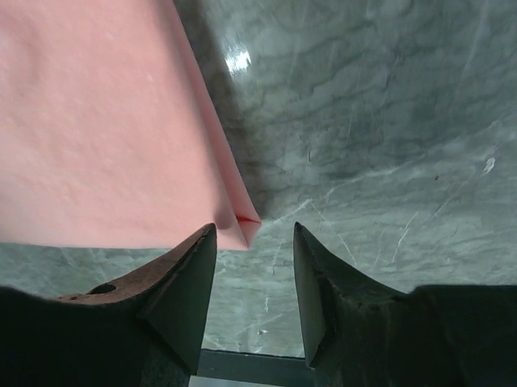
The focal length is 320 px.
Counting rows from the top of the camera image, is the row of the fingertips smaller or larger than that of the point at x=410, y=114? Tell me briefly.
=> The row number is larger for the fingertips.
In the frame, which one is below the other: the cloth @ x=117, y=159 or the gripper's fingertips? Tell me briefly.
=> In the frame, the gripper's fingertips are below the cloth @ x=117, y=159.
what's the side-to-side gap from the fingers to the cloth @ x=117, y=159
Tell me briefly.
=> Estimate: 0.063 metres to the left.
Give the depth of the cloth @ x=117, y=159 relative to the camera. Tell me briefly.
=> Close to 0.146 metres.
